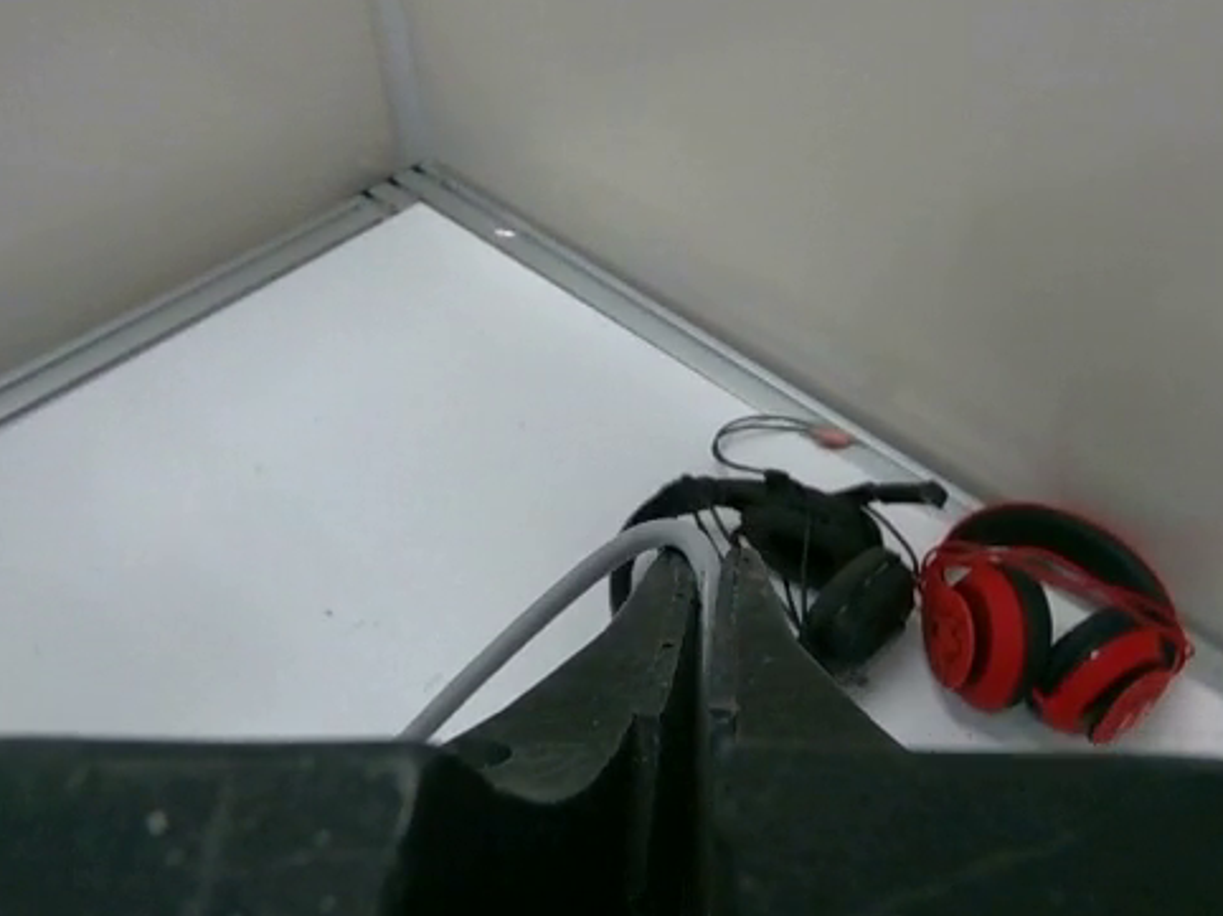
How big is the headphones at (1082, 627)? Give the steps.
True size ≈ 16.6 cm
Edge pixels: (922, 581), (1187, 658)
Size in pixels = √((1187 - 922)² + (658 - 581)²) = 276 px
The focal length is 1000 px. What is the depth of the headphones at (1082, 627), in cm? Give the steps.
Depth = focal length × true size / size in pixels = 1000 × 16.6 / 276 = 60.1 cm
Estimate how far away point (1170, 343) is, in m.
0.580
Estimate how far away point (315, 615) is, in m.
0.620
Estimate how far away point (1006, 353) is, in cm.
66.2
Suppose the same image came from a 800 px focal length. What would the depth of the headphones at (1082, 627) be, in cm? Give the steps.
Depth = focal length × true size / size in pixels = 800 × 16.6 / 276 = 48.1 cm
